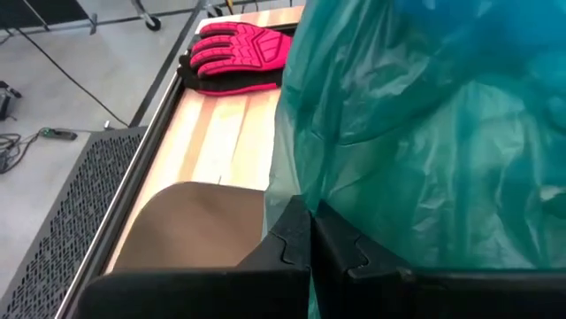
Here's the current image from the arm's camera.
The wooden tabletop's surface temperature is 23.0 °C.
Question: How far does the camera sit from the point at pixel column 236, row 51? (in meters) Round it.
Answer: 0.5

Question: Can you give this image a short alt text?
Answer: Gripper by a translucent plastic bag at a workbench

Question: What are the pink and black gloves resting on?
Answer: A light wooden tabletop

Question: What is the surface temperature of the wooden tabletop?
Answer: 23.0 °C

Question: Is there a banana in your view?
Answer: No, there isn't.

